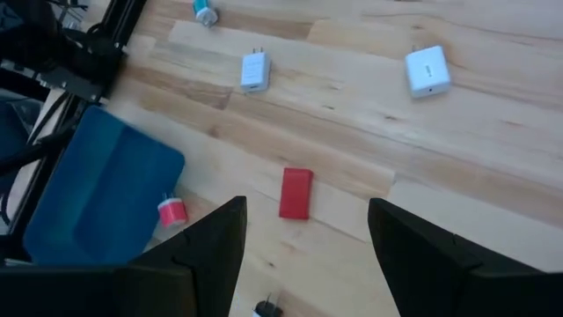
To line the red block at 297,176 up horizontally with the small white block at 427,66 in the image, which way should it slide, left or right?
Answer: right
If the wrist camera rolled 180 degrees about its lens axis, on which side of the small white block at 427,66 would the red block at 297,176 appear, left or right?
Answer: right
